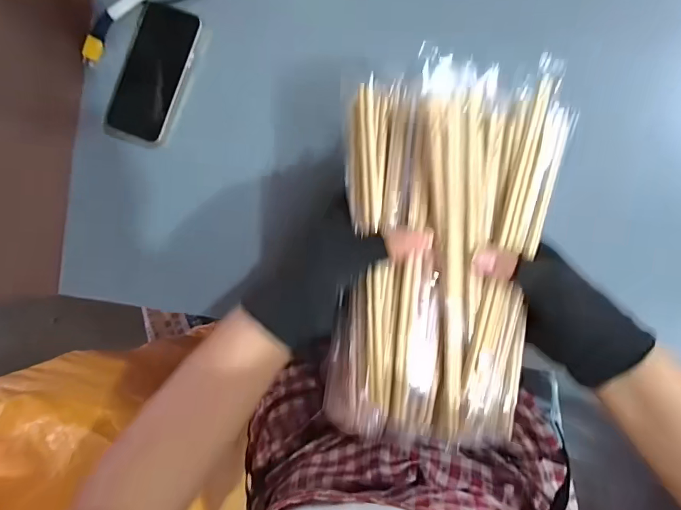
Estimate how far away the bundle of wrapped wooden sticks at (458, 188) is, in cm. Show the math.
Edge pixels: (466, 61), (433, 441)
Physical size across the view ≈ 28.2 cm
Size in the image = √((466 - 433)² + (441 - 61)²) = 381 px
Focal length ≈ 410 px
Distance = focal length · physical size / size in the image = 410 · 28.2 / 381 = 30.3 cm
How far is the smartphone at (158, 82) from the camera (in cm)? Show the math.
Edge pixels: (177, 8), (130, 140)
Physical size across the view ≈ 15.5 cm
Size in the image = √((177 - 130)² + (140 - 8)²) = 140 px
Distance = focal length · physical size / size in the image = 410 · 15.5 / 140 = 45.4 cm
